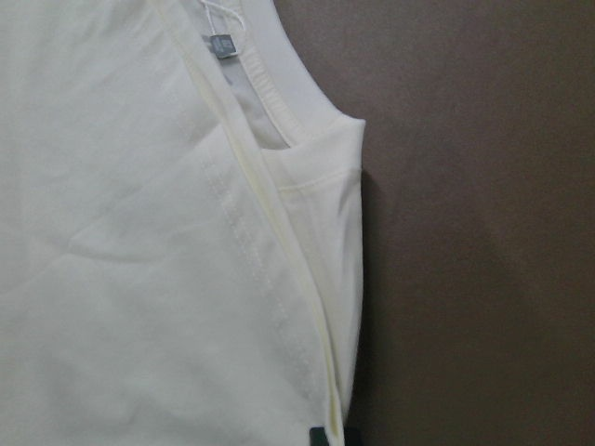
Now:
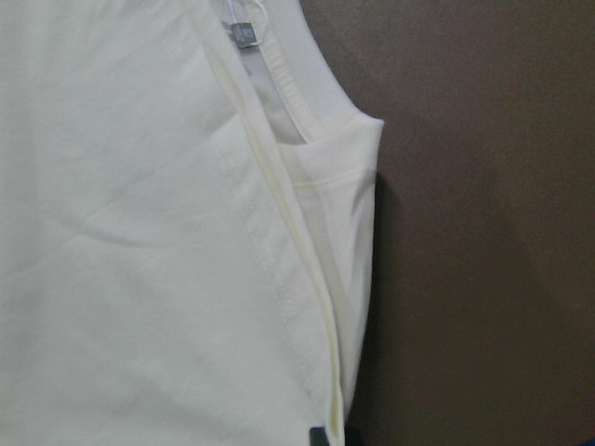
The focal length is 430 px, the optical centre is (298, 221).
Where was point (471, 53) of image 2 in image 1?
[525, 89]
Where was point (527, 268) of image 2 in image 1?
out of view
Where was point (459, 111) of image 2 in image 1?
[516, 149]
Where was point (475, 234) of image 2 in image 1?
[541, 280]
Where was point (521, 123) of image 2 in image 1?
[583, 161]
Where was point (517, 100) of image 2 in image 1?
[577, 137]
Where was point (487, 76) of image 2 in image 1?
[544, 113]
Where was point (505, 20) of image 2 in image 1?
[559, 55]
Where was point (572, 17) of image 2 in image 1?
out of view
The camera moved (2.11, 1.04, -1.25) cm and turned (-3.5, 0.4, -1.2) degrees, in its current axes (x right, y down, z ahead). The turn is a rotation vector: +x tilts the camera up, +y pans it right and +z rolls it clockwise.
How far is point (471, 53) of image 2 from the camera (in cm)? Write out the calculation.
Same point in image 1: (525, 89)
Lens distortion: small
Without the rotation = (525, 89) rotated by (3.5, -0.4, 1.2) degrees = (529, 65)
Parallax in x = 529 − 471 = 58 px
Pixels from centre = 529 − 298 = 231 px
Depth = (focal length × move right − pixels from centre × move ahead) / parallax = (430 × 2.11 − 231 × (-1.25)) / 58 = (907.3 − (-288.75)) / 58 = 1196.05 / 58 = 20.6 cm
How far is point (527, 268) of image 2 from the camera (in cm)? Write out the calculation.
Same point in image 1: out of view, so can't triangulate
Depth ≈ 19.6 cm
